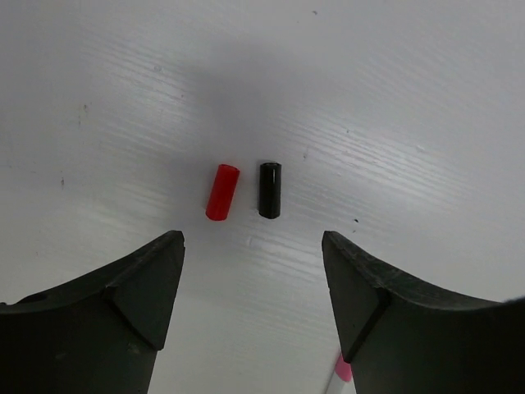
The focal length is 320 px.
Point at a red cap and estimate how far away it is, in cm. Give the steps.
Pixel: (226, 176)
Edge pixels: (214, 220), (230, 166)
Span in pixels = sqrt((230 - 214)**2 + (220 - 166)**2) = 56 px
Real span ~ 3.2 cm
Distance = focal length * real span / span in pixels = 320 * 3.2 / 56 = 18.3 cm
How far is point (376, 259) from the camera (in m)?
0.104
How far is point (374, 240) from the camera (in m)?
0.206
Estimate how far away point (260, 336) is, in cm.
21.6
